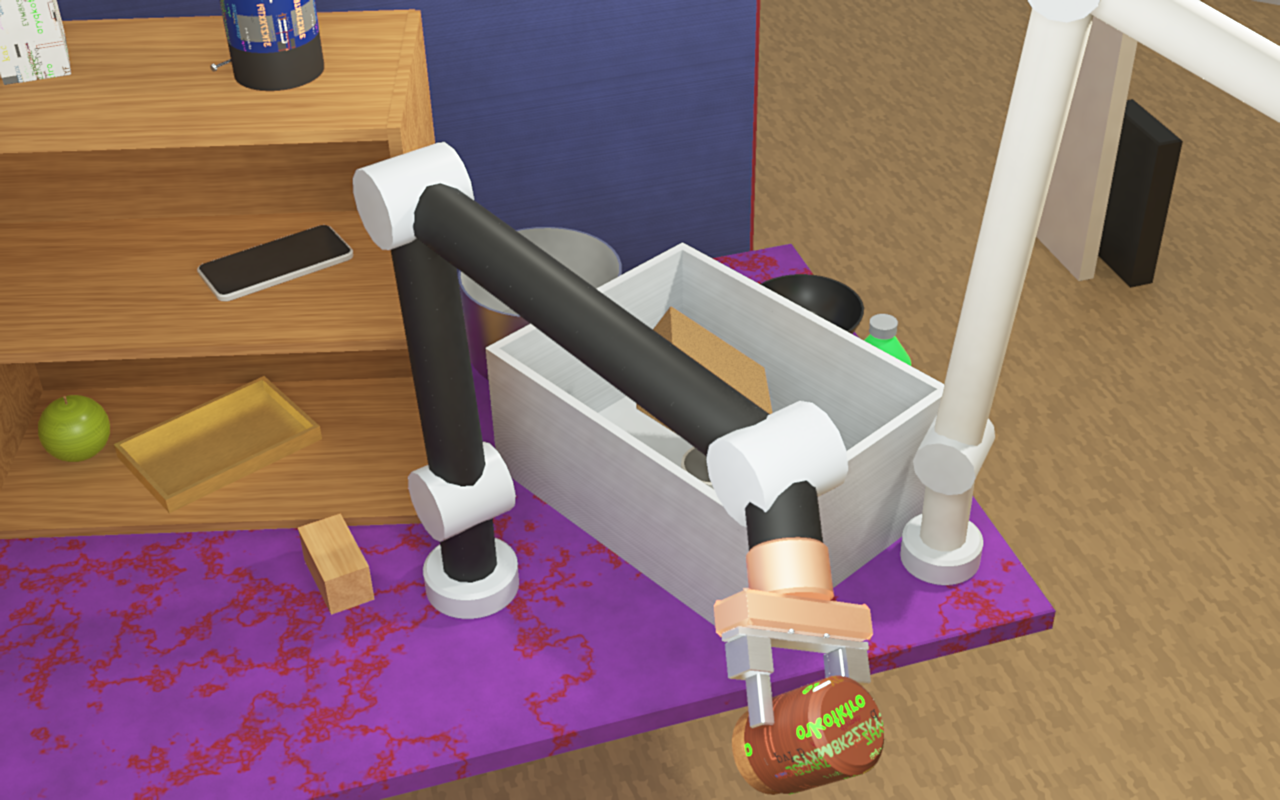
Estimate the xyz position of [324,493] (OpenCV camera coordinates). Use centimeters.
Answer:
(-35.4, 10.5, 179.8)

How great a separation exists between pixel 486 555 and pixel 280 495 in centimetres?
29.7

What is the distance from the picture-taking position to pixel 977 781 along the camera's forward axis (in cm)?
248.3

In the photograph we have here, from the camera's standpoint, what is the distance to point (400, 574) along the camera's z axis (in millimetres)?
1711

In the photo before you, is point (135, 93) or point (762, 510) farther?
point (135, 93)

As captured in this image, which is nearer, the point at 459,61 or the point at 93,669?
the point at 93,669

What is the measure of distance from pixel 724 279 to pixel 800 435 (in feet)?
2.146

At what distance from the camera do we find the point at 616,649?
161.9 centimetres

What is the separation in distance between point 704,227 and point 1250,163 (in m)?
2.138

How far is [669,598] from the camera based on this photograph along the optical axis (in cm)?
167.5

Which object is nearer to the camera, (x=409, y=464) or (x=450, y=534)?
(x=450, y=534)

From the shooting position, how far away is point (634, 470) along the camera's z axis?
162.5cm

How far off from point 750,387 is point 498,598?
1.145 ft

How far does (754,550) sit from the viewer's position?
47.38 inches

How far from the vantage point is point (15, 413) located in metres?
1.865

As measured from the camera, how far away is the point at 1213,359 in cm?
332.6

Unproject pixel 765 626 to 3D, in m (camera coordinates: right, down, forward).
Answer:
(0.091, 0.164, 1.160)
